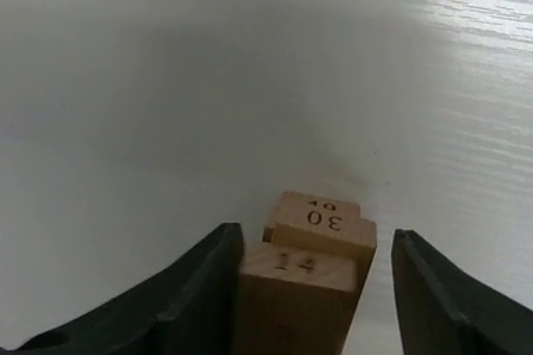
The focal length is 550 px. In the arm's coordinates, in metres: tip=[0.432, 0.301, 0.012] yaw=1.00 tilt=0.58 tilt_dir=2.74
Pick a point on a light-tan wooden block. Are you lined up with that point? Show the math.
Light-tan wooden block: pixel (295, 291)
Spot straight below the gripper: (312, 242)
Error right in the image ≈ 0.000 m
Error up in the image ≈ 0.004 m
Image right, in the arm's axes = (cos(yaw), sin(yaw)) = (cos(1.00), sin(1.00)) = (0.540, 0.841)
Image up, in the arm's axes = (-sin(yaw), cos(yaw)) = (-0.841, 0.540)
Move = error right × image right + error up × image up = 0.000 × (0.540, 0.841) + 0.004 × (-0.841, 0.540) = (-0.003, 0.002) m
New position = tip + move = (0.432, 0.301) + (-0.003, 0.002) = (0.429, 0.303) m
Length of the move = √((-0.003)² + 0.002²) = 0.004 m
Lined up (within 0.02 m)? 0.004 < 0.02, so yes
